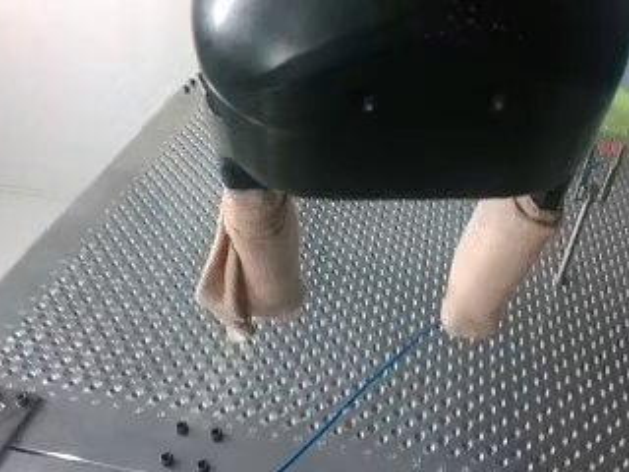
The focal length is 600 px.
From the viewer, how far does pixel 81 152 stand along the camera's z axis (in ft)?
5.899

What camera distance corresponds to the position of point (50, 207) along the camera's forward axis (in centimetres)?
195.1

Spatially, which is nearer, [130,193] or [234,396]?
[234,396]

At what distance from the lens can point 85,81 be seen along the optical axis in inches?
64.37

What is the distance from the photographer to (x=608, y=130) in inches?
37.21

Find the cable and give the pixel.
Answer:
(364, 388)

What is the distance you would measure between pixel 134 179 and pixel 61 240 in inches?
5.55

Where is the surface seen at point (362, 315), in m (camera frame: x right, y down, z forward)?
(0.050, 0.083, 0.615)

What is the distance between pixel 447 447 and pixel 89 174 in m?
1.601

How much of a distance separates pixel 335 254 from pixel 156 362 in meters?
0.234

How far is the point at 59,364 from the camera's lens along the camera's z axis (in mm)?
559

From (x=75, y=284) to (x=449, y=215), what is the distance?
447mm

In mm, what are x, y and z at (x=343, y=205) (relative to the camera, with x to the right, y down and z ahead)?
(37, -39, 771)

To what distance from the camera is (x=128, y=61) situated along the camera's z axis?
1.568 m

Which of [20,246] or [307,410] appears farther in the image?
[20,246]

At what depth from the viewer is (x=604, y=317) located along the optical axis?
0.617 m

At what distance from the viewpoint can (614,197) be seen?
0.801 meters

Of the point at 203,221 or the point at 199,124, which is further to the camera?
the point at 199,124
